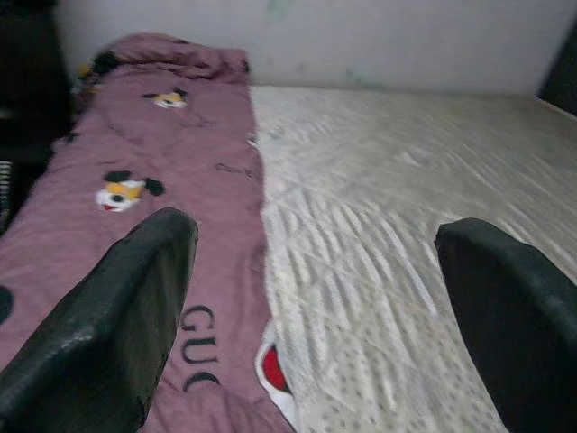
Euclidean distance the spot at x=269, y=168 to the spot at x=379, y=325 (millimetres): 470
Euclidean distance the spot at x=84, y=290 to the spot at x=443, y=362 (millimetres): 548
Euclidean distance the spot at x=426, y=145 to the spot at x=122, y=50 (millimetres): 994
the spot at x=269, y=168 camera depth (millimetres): 884
